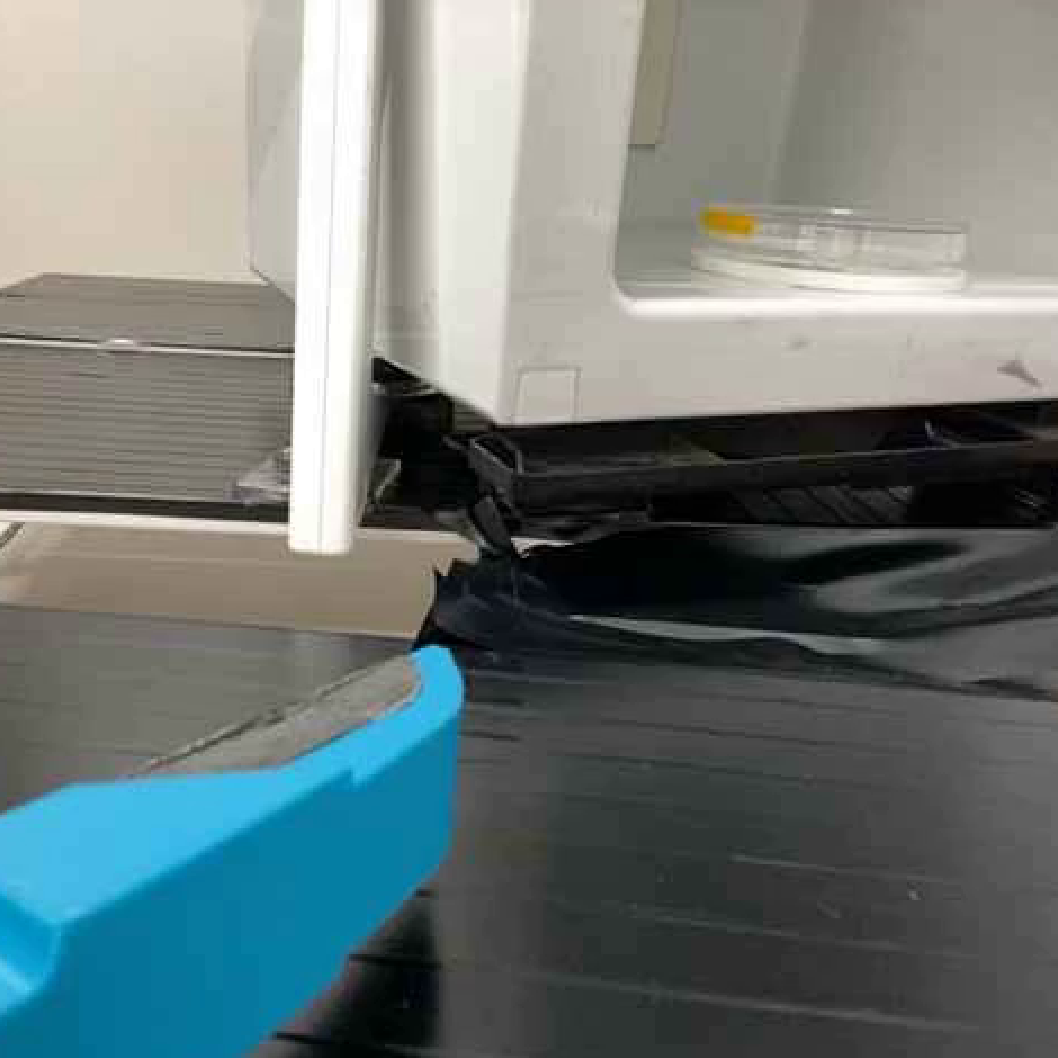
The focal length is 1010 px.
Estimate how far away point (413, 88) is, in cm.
28.5
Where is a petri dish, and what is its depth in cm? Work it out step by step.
Pixel: (770, 246)
Edge pixels: (700, 238), (964, 258)
Apparent size = sqrt((964 - 700)**2 + (258 - 238)**2) = 265 px
True size ~ 9.1 cm
Distance = focal length * true size / apparent size = 1010 * 9.1 / 265 = 34.7 cm
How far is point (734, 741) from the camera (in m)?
0.218
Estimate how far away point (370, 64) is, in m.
0.256
